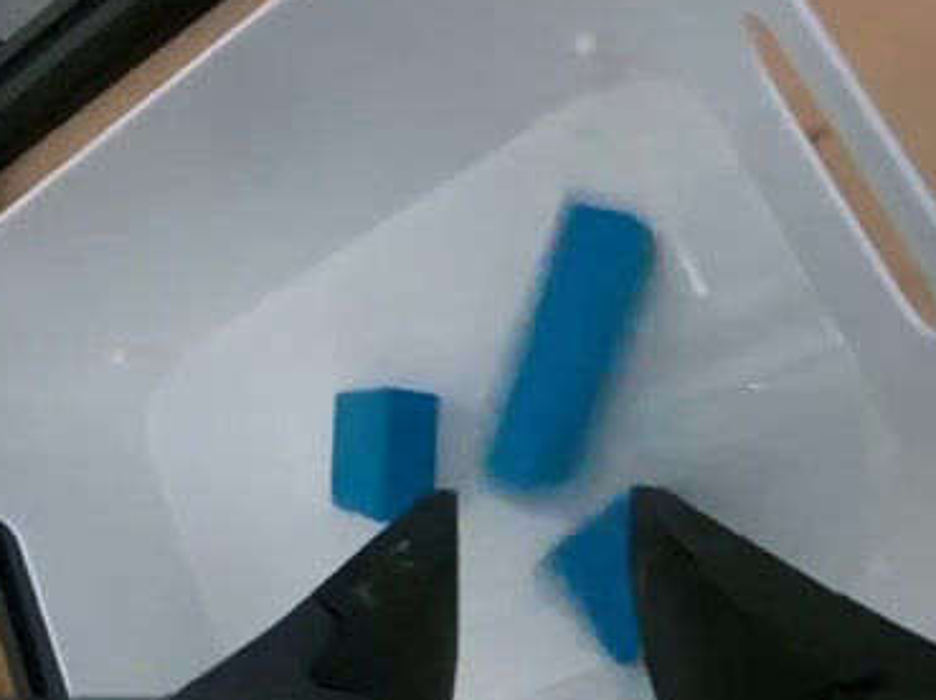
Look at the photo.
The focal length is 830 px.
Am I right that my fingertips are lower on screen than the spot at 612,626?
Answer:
No.
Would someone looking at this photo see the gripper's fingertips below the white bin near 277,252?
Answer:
Yes.
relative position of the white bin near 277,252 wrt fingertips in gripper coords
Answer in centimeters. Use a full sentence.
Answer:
I can touch the white bin with my fingertips by moving 5.7 centimeters left, 1.7 centimeters up and 11.4 centimeters forward.
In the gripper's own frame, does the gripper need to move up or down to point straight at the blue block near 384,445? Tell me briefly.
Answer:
You'd move down.
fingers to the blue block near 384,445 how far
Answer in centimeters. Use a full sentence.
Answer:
From the fingertips, the distance to the blue block near 384,445 comes to 9.4 centimeters.
